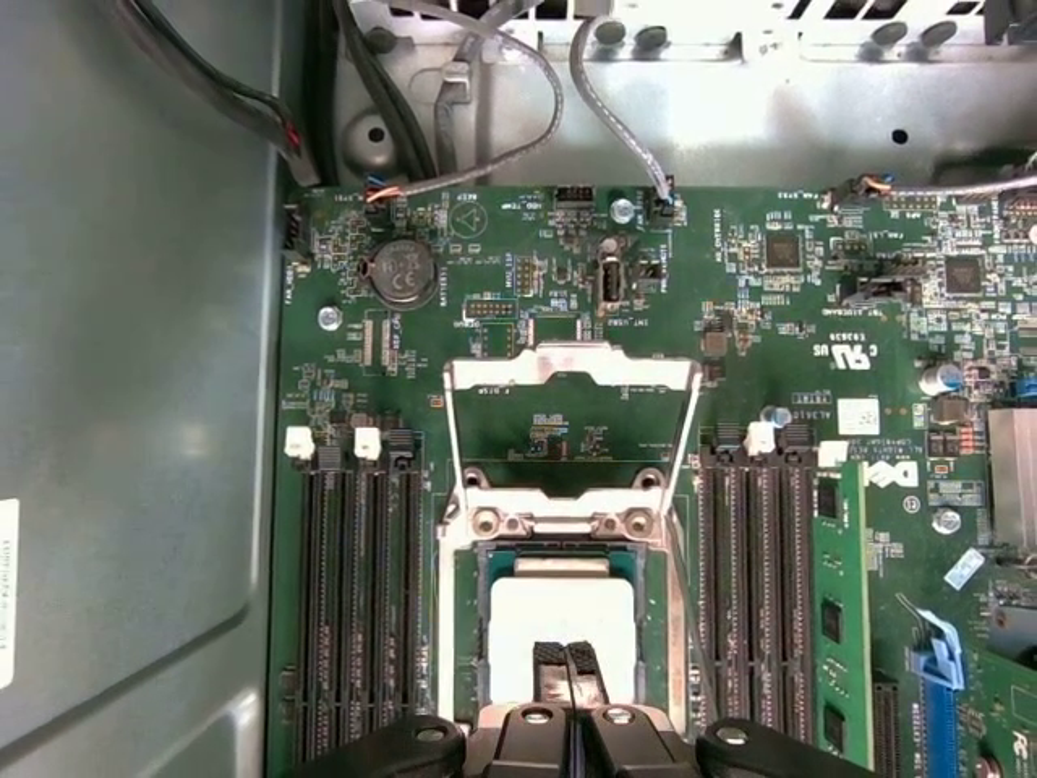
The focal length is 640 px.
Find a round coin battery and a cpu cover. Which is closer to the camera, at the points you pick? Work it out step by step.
Round coin battery: at (404, 273), depth ≈ 20.2 cm
Cpu cover: at (571, 360), depth ≈ 14.9 cm
Comparison: 14.9 < 20.2
Closer to the camera: cpu cover
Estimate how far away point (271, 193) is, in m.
0.204
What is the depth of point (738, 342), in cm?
20.5
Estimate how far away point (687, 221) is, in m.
0.209
